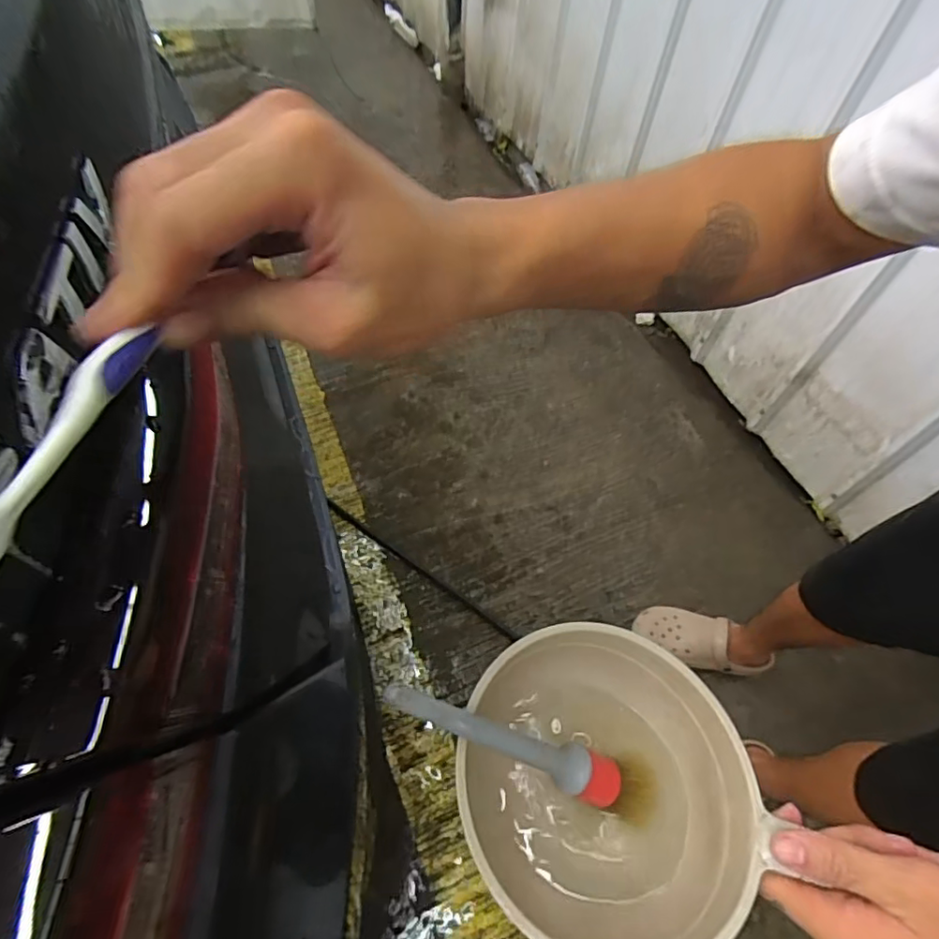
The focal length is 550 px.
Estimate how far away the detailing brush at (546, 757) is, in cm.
32.4
